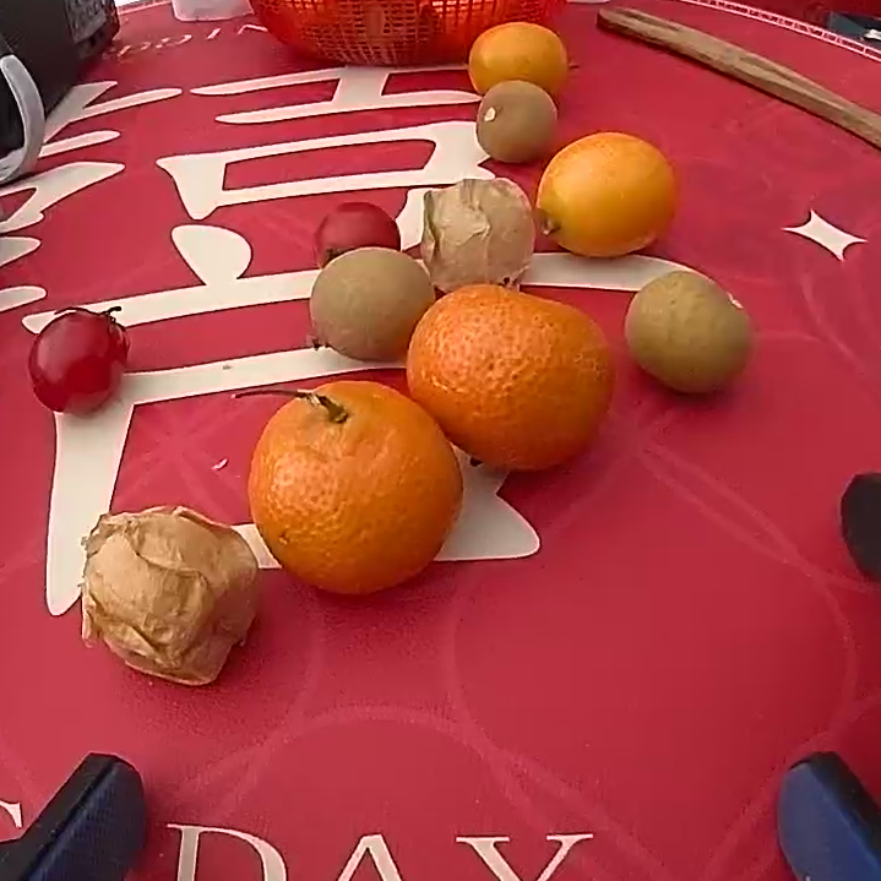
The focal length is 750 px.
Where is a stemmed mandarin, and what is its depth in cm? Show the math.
Pixel: (354, 487)
Edges: (257, 443), (451, 531)
Apparent span = sqrt((451 - 257)^2 + (531 - 443)^2) = 213 px
Actual span: about 3.4 cm
Distance from the camera = focal length * actual span / apparent span = 750 * 3.4 / 213 = 12.0 cm
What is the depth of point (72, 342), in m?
0.145
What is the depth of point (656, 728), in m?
0.119
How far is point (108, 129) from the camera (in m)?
0.249
